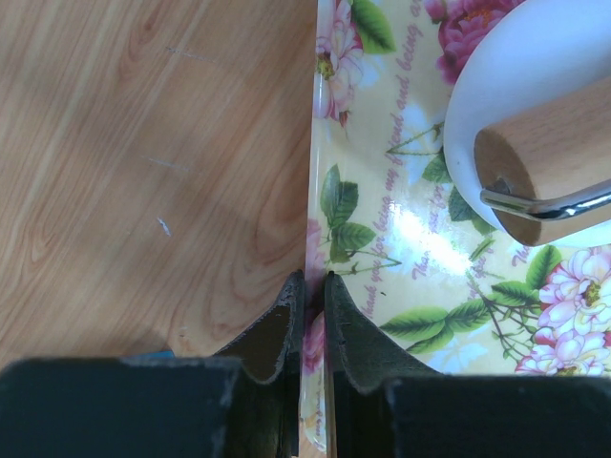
As for the point at (76, 336) and the point at (31, 60), the farther away is the point at (76, 336).
The depth of the point at (541, 258) is 14 cm.
The point at (179, 118) appears at a camera distance of 13 cm.
In camera coordinates, the point at (0, 139) has a depth of 14 cm.
The distance from the camera to the point at (140, 57) is 13 cm.
